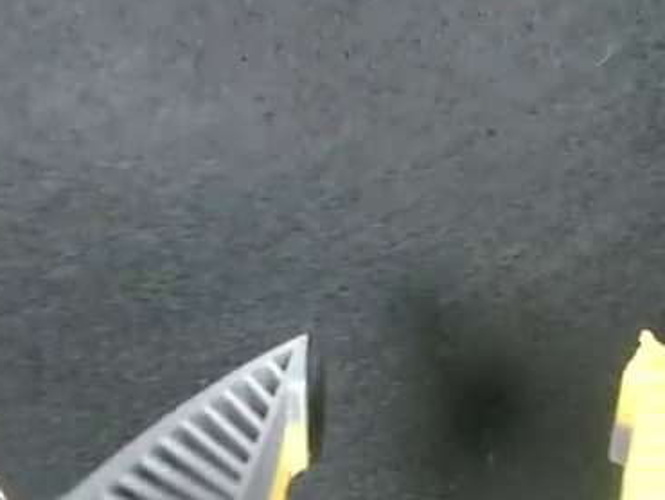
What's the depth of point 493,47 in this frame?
14.7 centimetres
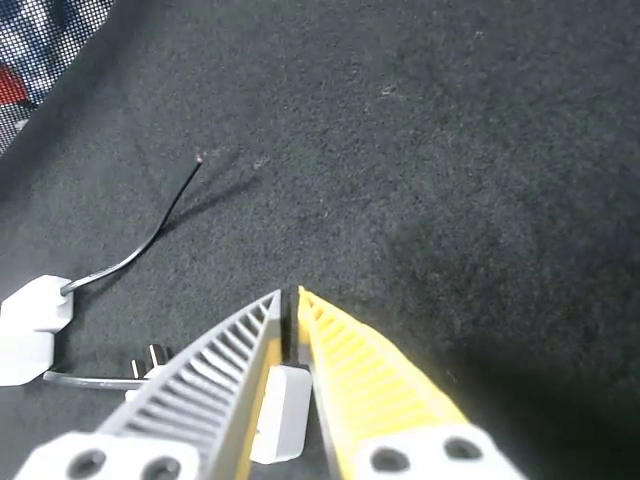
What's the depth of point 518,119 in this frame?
14.9 centimetres
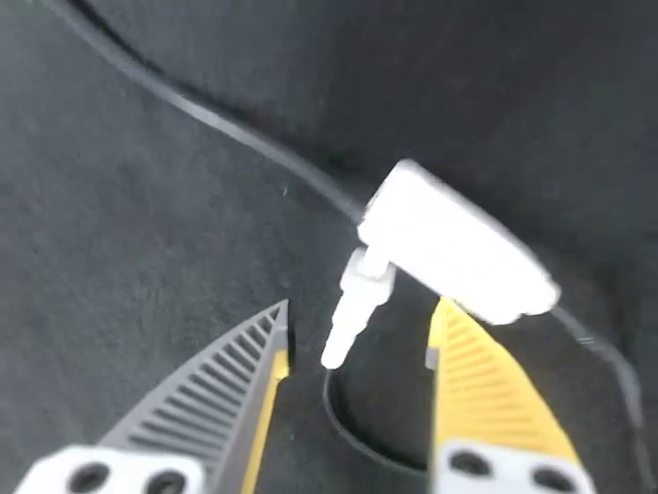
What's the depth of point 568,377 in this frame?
17.0 centimetres
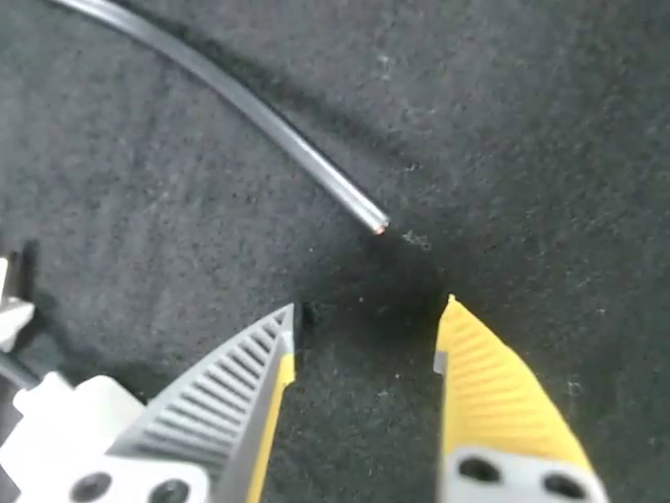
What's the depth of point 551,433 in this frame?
8.1 centimetres
